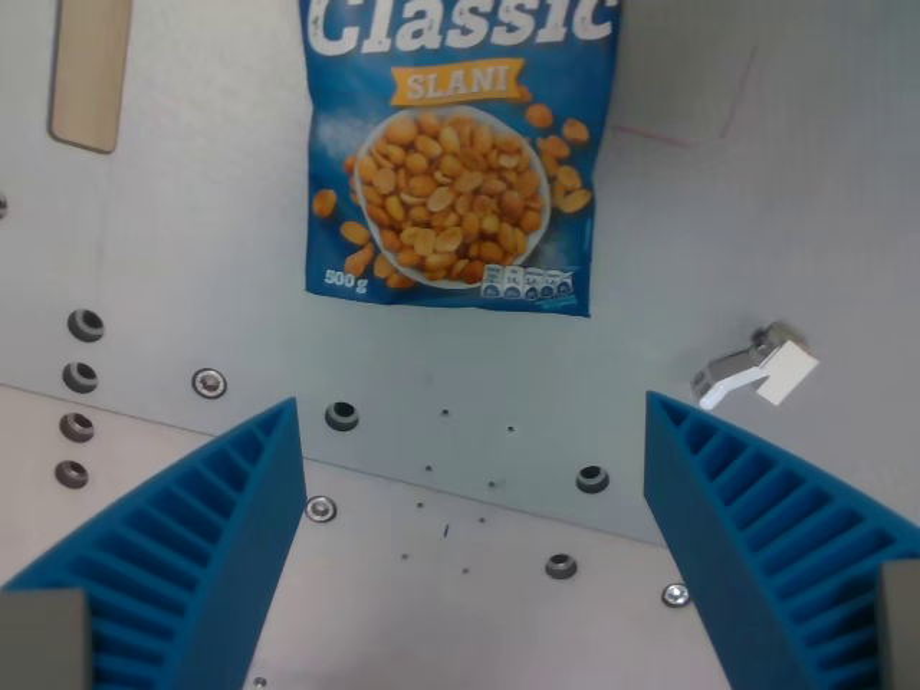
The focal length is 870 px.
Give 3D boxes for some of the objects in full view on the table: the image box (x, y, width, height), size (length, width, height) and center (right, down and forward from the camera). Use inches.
- silver metal latch: [691, 322, 127, 88]; [2.2, 1.1, 0.9]; [5.7, 0.5, 17.1] in

